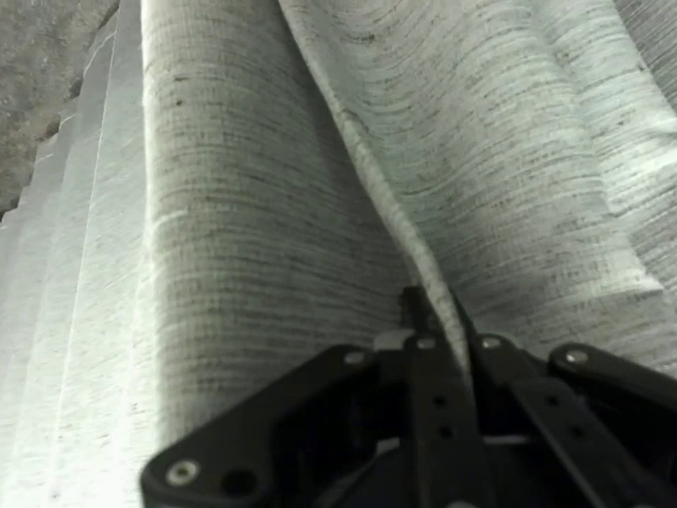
For the surface at (170,483) and the surface at (642,387), whose distance to the camera is larger? Answer: surface at (642,387)
The surface at (246,454) — depth? Answer in m. Just the number. Answer: 0.090
Please tell me the depth of the surface at (427,379) as seen from the camera. Answer in m. Just the number. Answer: 0.105
If you measured straight from the surface at (290,405) to the surface at (170,483) with a ruler, what would you get? Answer in m. Just the number. Answer: 0.027
Tell me the distance from the camera to the surface at (253,470). Answer in m. Just the number. Answer: 0.087
